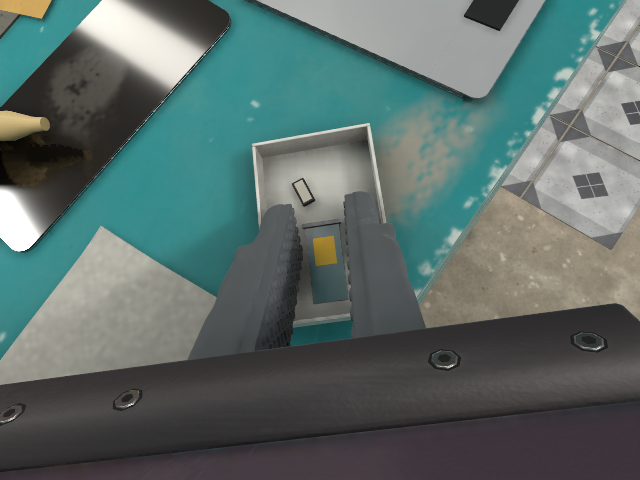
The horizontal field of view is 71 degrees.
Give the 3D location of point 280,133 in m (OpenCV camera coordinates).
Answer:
(-0.019, -0.050, 0.211)

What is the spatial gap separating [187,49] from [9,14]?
114 mm

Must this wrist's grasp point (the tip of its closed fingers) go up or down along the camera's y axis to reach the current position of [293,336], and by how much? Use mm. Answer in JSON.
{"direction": "down", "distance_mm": 46}

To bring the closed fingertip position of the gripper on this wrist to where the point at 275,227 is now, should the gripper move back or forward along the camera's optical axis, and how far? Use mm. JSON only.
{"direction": "back", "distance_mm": 26}

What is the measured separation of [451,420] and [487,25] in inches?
7.85

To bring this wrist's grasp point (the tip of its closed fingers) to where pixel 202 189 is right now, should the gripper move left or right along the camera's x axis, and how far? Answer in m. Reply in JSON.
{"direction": "left", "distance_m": 0.056}

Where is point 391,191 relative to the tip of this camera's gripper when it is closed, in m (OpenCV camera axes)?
(0.030, -0.015, 0.009)

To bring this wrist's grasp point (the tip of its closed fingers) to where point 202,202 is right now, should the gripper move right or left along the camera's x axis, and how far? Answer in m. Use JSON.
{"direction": "left", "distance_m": 0.056}

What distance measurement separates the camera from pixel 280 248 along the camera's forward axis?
14.4 cm

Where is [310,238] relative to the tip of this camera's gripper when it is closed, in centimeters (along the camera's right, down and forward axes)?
(-0.5, 0.5, 0.7)

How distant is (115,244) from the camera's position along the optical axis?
205mm

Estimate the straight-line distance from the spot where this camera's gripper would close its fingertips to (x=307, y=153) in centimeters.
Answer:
3.9

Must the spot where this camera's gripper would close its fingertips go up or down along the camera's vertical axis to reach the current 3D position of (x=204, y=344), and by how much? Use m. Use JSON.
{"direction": "down", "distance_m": 0.030}

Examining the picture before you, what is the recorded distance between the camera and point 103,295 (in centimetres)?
20.1

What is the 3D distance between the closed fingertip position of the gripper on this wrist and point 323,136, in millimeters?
40

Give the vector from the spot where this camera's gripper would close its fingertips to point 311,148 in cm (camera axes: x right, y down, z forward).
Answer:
(-0.5, -3.6, 1.8)

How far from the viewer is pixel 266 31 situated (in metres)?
0.226

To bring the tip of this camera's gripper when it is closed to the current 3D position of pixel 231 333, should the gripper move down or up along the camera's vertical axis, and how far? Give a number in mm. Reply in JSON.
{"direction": "down", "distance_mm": 27}

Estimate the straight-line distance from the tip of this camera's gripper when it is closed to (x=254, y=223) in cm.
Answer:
3.4

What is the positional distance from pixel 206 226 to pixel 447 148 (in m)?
0.113
